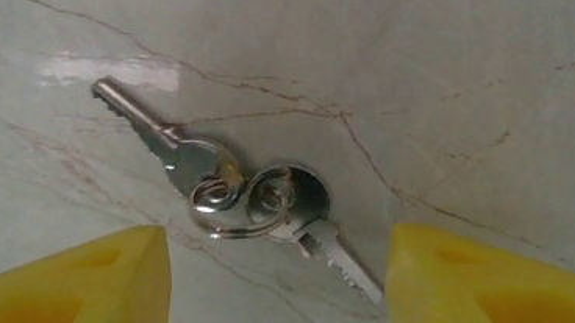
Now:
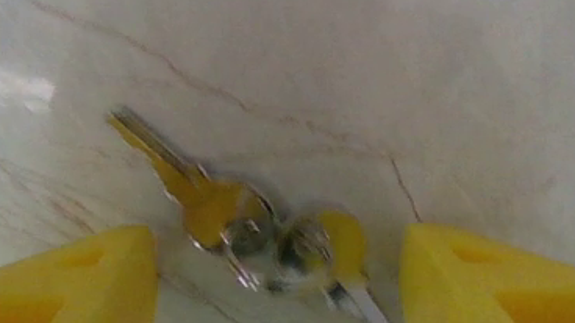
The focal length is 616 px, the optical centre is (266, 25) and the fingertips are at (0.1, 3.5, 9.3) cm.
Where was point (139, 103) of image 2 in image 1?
[119, 78]
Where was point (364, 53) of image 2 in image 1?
[301, 21]
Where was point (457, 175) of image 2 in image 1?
[409, 131]
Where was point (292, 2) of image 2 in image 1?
out of view
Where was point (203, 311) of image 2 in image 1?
[199, 258]
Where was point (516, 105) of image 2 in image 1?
[456, 60]
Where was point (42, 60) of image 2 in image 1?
[39, 45]
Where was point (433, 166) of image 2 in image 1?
[384, 123]
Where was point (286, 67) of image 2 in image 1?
[234, 39]
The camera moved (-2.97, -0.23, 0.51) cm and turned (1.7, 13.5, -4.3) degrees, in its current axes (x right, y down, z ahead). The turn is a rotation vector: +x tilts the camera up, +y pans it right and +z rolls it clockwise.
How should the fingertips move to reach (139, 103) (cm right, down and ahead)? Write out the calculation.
Match in image 1: (119, 78)
Lens distortion: small
With the camera's turn undone = (119, 78) rotated by (-1.7, -13.5, 4.3) degrees = (-52, 84)
Disparity in x = -52 − 139 = -191 px
Pixels from centre = -52 − 266 = -318 px
Depth = (focal length × move right − pixels from centre × move ahead) / disparity = (616 × (-2.97) − (-318) × 0.51) / (-191) = (-1829.52 − (-162.18)) / (-191) = -1667.34 / (-191) = 8.7 cm
Right of the camera = (x − centre x) × depth / focal length = (139 − 266) × 8.7 / 616 = -1.8 cm
Down from the camera = (y − centre y) × depth / focal length = (103 − 25) × 8.7 / 616 = 1.1 cm
From the fingertips = (right, down, depth) − fingertips = (-1.8, 1.1, 8.7) − (0.1, 3.5, 9.3) = (-1.9, -2.4, -0.6) cm
Between the fingers? no
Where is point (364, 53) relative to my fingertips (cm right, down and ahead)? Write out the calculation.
Match in image 1: (301, 21)
Lens distortion: small
With the camera's turn undone = (301, 21) rotated by (-1.7, -13.5, 4.3) degrees = (154, 37)
Disparity in x = 154 − 364 = -210 px
Pixels from centre = 154 − 266 = -112 px
Depth = (focal length × move right − pixels from centre × move ahead) / disparity = (616 × (-2.97) − (-112) × 0.51) / (-210) = (-1829.52 − (-57.12)) / (-210) = -1772.4 / (-210) = 8.4 cm
Right of the camera = (x − centre x) × depth / focal length = (364 − 266) × 8.4 / 616 = 1.3 cm
Down from the camera = (y − centre y) × depth / focal length = (53 − 25) × 8.4 / 616 = 0.4 cm
From the fingertips = (right, down, depth) − fingertips = (1.3, 0.4, 8.4) − (0.1, 3.5, 9.3) = (1.2, -3.1, -0.9) cm
Between the fingers? no
